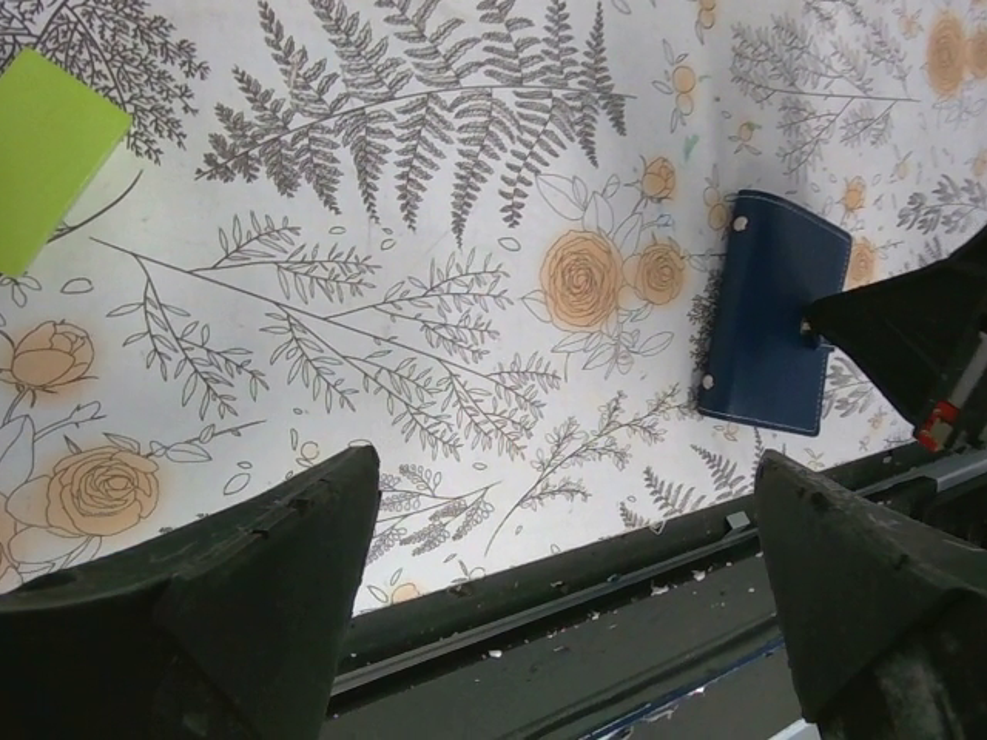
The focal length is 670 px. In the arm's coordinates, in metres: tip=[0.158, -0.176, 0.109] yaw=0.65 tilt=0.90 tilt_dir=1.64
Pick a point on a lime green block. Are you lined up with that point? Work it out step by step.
Lime green block: pixel (14, 154)
Going straight down, the gripper lands at: (401, 394)
Gap right in the image ≈ -0.097 m
Gap up in the image ≈ 0.070 m
Image right, in the arm's axes = (cos(yaw), sin(yaw)) = (cos(0.65), sin(0.65)) = (0.796, 0.605)
Image up, in the arm's axes = (-sin(yaw), cos(yaw)) = (-0.605, 0.796)
Move = gap right · image right + gap up · image up = -0.097 · (0.796, 0.605) + 0.070 · (-0.605, 0.796) = (-0.120, -0.003) m
Target = tip + move = (0.158, -0.176) + (-0.120, -0.003) = (0.038, -0.179) m
Length of the move = √((-0.120)² + (-0.003)²) = 0.120 m
Lined up (within 0.02 m)? 0.120 ≥ 0.02, so no
